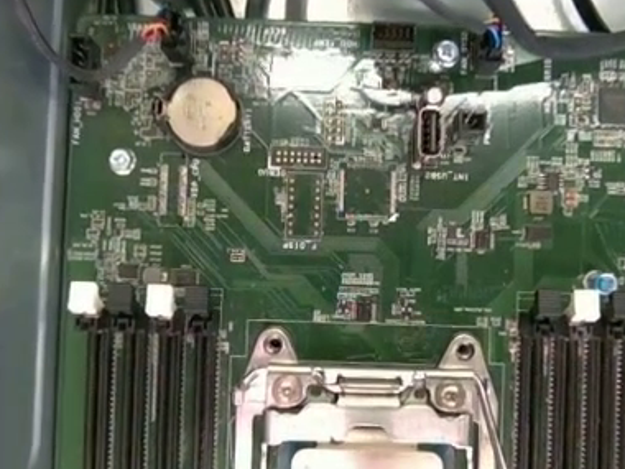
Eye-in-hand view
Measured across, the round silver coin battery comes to 20 mm.
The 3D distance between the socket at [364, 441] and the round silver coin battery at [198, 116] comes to 104 mm.
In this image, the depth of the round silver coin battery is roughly 186 mm.
